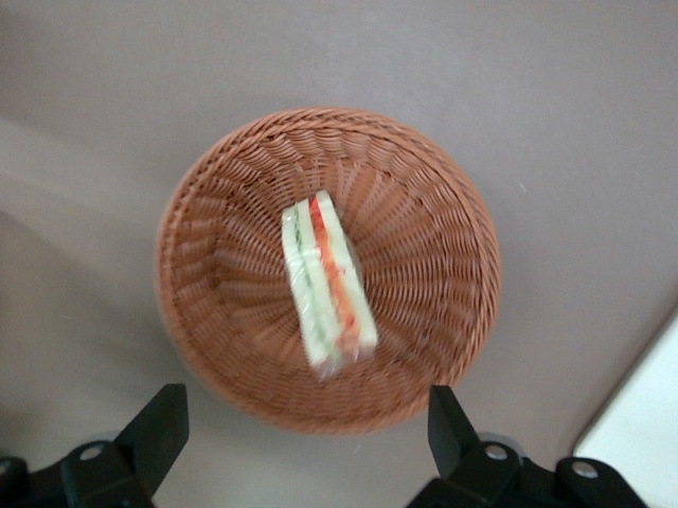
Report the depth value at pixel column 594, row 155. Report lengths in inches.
About 14.0 inches
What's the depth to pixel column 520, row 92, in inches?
About 13.6 inches
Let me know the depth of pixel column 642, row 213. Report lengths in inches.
About 14.5 inches
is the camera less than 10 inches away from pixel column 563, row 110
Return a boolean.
False
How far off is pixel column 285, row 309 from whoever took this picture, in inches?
About 15.5 inches
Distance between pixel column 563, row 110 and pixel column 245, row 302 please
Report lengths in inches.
About 13.1 inches
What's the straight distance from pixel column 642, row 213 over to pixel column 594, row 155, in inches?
About 2.8 inches
